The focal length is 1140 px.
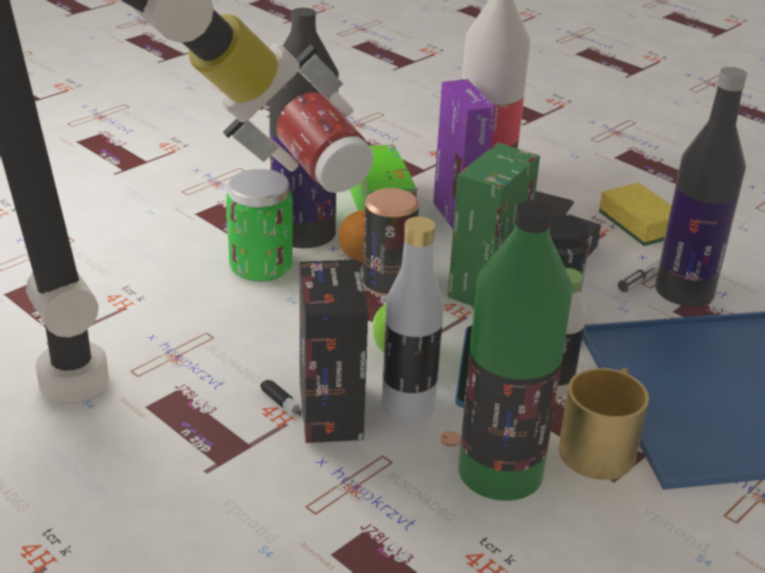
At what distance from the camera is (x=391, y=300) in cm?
116.7

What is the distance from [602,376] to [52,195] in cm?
58.8

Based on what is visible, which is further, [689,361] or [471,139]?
[471,139]

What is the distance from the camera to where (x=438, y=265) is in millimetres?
1497

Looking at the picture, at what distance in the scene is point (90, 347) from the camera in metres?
1.24

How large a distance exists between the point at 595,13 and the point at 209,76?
137.2 centimetres

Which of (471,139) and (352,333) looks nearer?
(352,333)

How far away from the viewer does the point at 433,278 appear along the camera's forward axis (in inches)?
45.58

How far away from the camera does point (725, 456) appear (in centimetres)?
120.3

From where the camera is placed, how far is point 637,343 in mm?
1364

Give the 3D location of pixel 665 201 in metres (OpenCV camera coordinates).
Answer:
(0.394, -0.119, 1.593)

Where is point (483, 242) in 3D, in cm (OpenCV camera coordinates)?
(12.1, -5.3, 136.3)

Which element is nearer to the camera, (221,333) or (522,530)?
(522,530)

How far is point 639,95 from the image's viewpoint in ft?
6.47

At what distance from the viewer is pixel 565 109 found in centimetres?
191.3

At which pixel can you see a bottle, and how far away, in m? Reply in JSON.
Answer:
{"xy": [514, 360], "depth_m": 1.041}

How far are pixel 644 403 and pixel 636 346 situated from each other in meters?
0.22

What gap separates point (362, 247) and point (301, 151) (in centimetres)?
23.3
